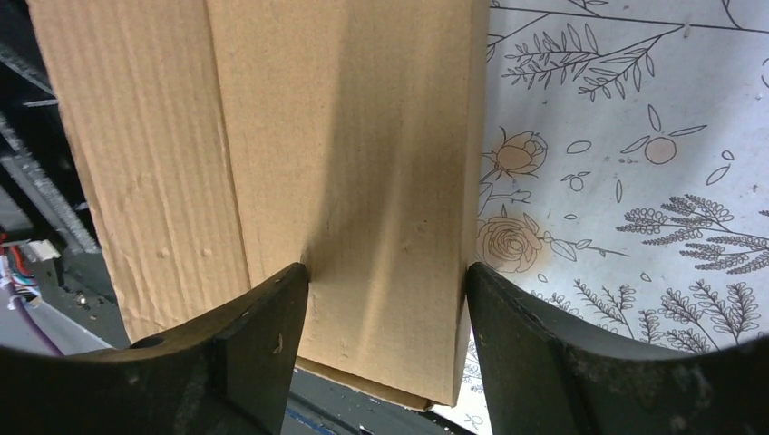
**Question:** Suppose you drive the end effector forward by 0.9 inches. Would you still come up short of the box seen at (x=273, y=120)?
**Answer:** yes

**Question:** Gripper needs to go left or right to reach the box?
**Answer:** left

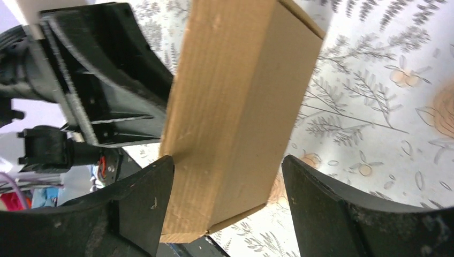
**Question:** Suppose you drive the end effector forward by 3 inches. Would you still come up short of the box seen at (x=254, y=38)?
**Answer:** no

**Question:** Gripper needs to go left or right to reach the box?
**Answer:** right

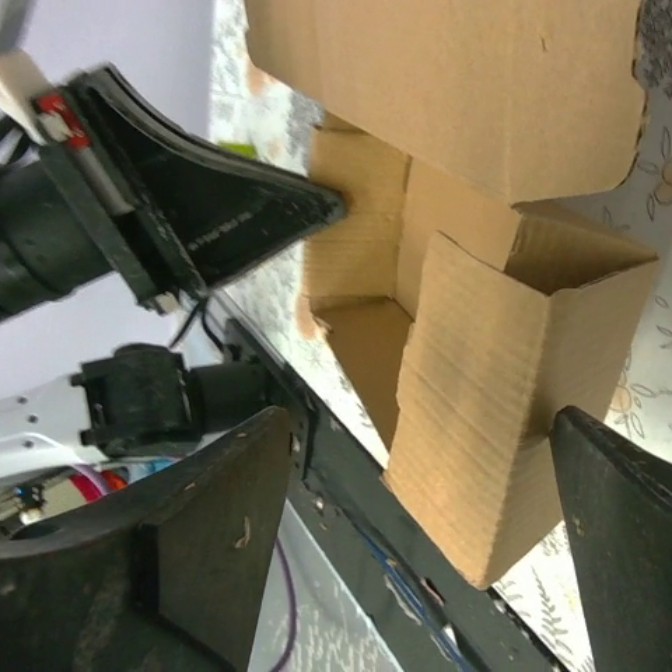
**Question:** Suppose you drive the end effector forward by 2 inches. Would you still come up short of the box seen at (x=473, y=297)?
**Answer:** no

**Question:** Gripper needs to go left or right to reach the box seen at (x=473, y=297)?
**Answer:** right

